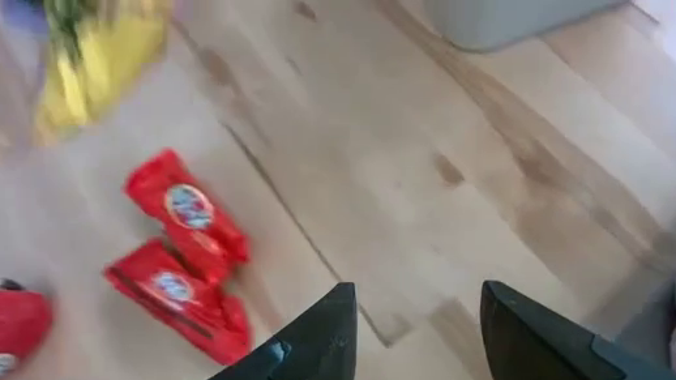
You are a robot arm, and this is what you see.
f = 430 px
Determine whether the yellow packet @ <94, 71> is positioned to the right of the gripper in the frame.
No
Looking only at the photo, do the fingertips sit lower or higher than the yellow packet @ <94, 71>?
Lower
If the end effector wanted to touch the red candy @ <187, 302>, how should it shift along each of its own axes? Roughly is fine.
Left 11 cm, down 5 cm, forward 9 cm
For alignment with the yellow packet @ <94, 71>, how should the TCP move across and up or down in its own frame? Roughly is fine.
Left 9 cm, up 6 cm
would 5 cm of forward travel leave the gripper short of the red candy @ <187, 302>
Yes
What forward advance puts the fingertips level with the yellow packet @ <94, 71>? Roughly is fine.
3 cm
